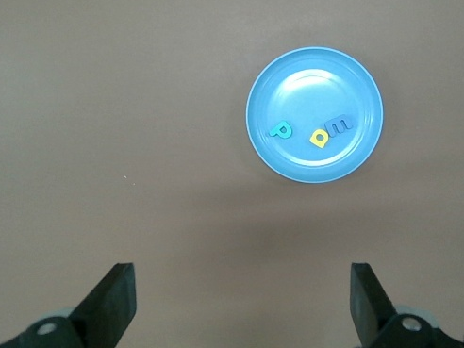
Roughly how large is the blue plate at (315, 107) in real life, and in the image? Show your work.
Real size ≈ 19.5 cm
Edges: (246, 115), (382, 115)
Size in pixels = 382 - 246 = 136 px
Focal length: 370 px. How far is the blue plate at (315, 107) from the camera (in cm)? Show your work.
Distance from the camera = focal length × real size / size in pixels = 370 × 19.5 / 136 = 53.1 cm
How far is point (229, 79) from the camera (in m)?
0.554
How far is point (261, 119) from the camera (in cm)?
54.5
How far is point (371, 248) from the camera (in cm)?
56.6
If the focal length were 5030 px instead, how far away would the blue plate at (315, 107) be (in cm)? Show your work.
Distance from the camera = focal length × real size / size in pixels = 5030 × 19.5 / 136 = 721.2 cm
